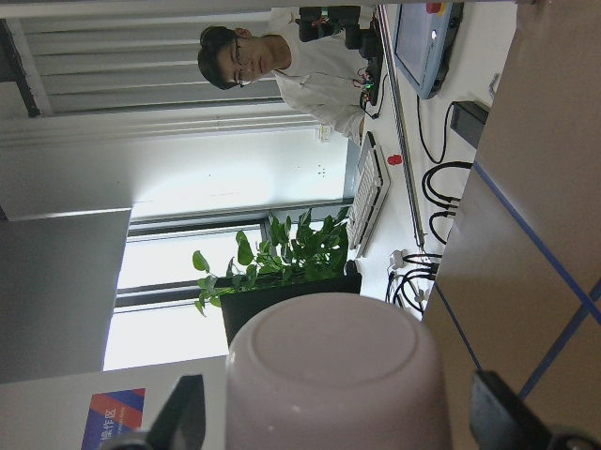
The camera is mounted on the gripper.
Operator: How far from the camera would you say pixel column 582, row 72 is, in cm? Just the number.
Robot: 38.5
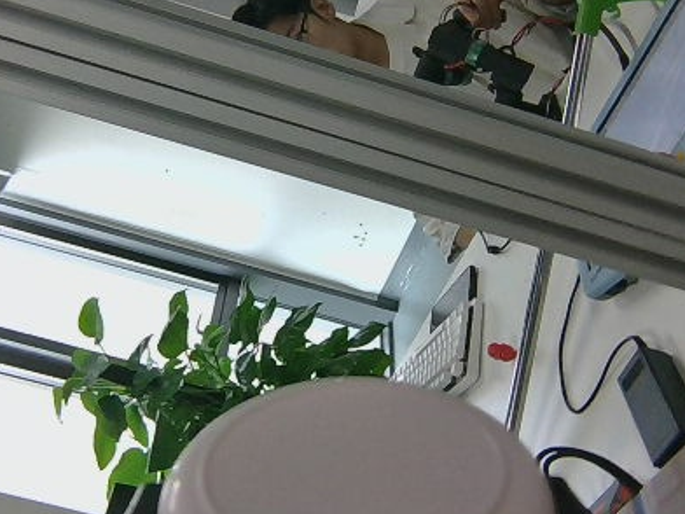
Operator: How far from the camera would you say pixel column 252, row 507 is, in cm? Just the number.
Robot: 11.4
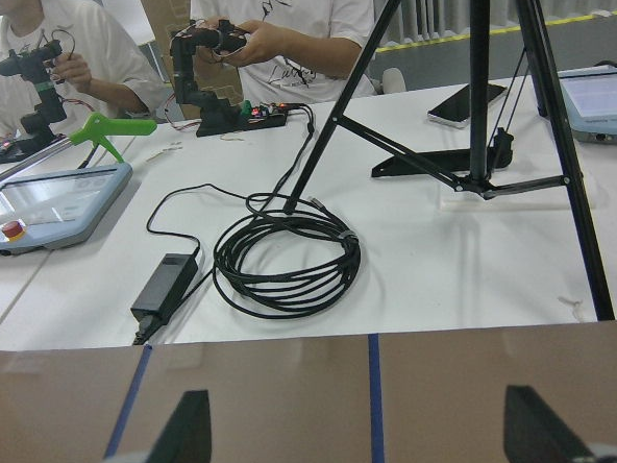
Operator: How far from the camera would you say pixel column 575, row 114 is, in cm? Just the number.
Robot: 77.4
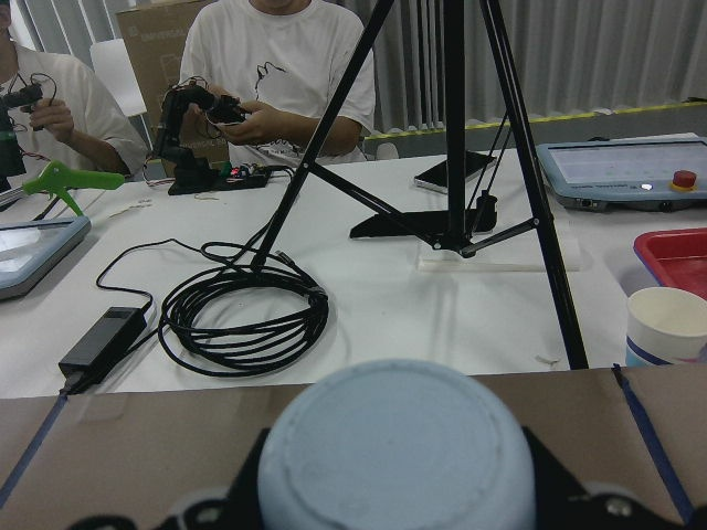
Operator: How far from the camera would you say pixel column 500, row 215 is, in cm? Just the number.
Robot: 80.6
